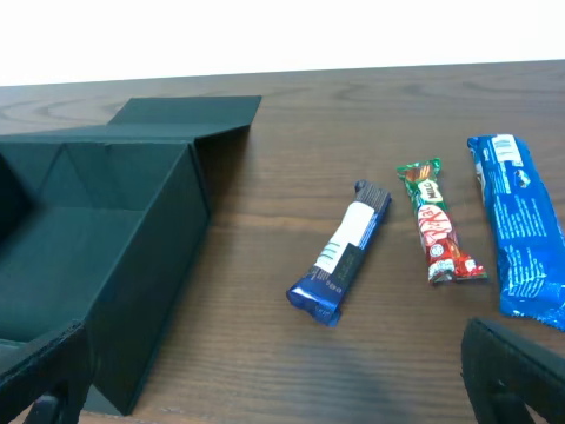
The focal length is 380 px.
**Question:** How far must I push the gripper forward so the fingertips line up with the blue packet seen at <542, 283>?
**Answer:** 12.1 cm

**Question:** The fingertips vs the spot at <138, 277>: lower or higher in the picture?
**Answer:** lower

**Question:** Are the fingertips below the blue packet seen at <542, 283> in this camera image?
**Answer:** yes

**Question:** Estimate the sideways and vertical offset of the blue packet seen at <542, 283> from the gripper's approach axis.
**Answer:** right by 16.4 cm / down by 6.5 cm

